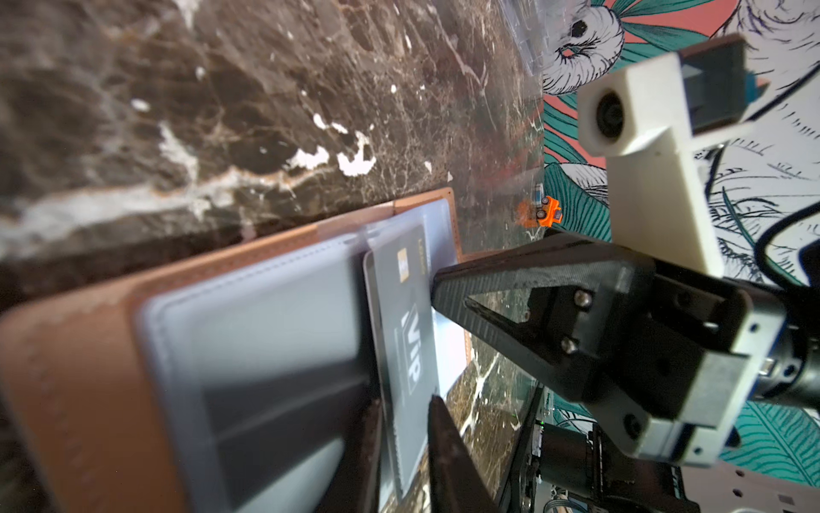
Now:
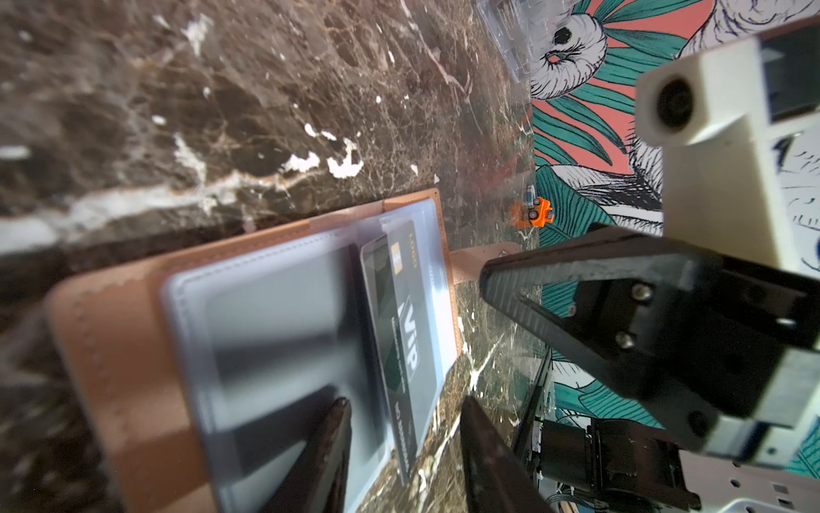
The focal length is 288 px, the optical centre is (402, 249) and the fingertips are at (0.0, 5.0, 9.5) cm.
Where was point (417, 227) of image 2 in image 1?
[427, 230]
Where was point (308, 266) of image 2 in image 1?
[316, 279]
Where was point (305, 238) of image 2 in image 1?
[311, 247]
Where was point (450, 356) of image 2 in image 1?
[459, 365]
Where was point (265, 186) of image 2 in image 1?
[267, 185]
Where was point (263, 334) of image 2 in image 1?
[266, 365]
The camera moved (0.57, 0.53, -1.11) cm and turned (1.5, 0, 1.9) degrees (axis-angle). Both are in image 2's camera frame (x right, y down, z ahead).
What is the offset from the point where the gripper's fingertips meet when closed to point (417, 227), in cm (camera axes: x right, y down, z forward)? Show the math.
Same point in image 1: (427, 230)
Lens distortion: small
Corrected for the turn = (427, 230) rotated by (-1.5, 0, -1.9) degrees = (426, 237)
Disparity in y = 237 - 227 = 10 px
Pixels from centre = 237 - 249 = -12 px
Depth = (focal length * move down - pixels from centre * move ahead) / disparity = (288 * 0.53 - (-12) * (-1.11)) / 10 = (152.64 - 13.32) / 10 = 139.32 / 10 = 13.9 cm
Right of the camera = (x - centre x) * depth / focal length = (417 - 402) * 13.9 / 288 = 0.7 cm
Down from the camera = (y - centre y) * depth / focal length = (227 - 249) * 13.9 / 288 = -1.1 cm
From the fingertips = (right, down, depth) - fingertips = (0.7, -1.1, 13.9) - (0.0, 5.0, 9.5) = (0.7, -6.1, 4.4) cm
Would the fingertips close on that exact spot? no
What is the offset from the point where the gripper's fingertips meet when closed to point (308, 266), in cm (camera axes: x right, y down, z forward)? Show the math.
Same point in image 1: (316, 279)
Lens distortion: small
Corrected for the turn = (316, 279) rotated by (-1.5, 0, -1.9) degrees = (317, 289)
Disparity in y = 289 - 266 = 23 px
Pixels from centre = 289 - 249 = 40 px
Depth = (focal length * move down - pixels from centre * move ahead) / disparity = (288 * 0.53 - 40 * (-1.11)) / 23 = (152.64 - (-44.4)) / 23 = 197.04 / 23 = 8.6 cm
Right of the camera = (x - centre x) * depth / focal length = (308 - 402) * 8.6 / 288 = -2.8 cm
Down from the camera = (y - centre y) * depth / focal length = (266 - 249) * 8.6 / 288 = 0.5 cm
From the fingertips = (right, down, depth) - fingertips = (-2.8, 0.5, 8.6) - (0.0, 5.0, 9.5) = (-2.8, -4.5, -0.9) cm
Would the fingertips close on that exact spot? no
